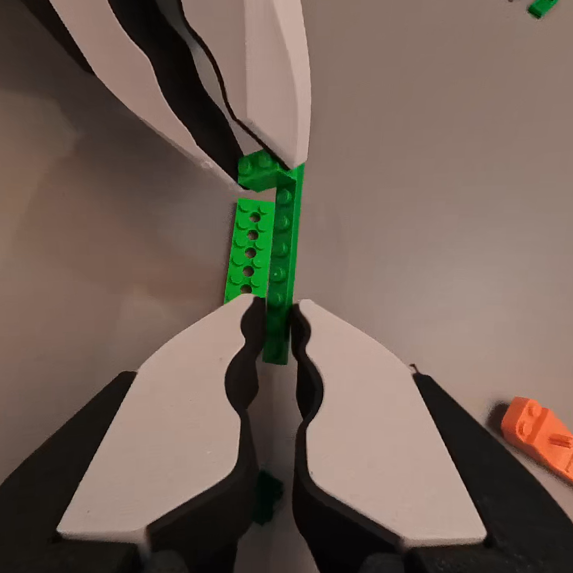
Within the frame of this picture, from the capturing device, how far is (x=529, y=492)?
0.067m

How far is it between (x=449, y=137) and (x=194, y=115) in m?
0.129

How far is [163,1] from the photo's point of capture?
219mm

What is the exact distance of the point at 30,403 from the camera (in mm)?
148

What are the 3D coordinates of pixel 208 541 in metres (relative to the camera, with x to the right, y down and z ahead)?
(-0.013, 0.042, 0.065)

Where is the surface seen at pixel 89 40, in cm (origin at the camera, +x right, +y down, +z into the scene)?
(-5.6, -6.8, 12.8)

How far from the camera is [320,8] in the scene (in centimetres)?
22.7

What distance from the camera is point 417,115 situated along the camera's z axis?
0.688 ft

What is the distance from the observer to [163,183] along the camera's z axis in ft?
0.608

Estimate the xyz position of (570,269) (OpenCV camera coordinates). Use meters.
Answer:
(0.123, -0.005, 0.189)

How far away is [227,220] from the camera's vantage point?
0.182m

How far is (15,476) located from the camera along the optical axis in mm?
66

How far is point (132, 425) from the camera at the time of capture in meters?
0.077

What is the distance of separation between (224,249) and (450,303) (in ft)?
0.315
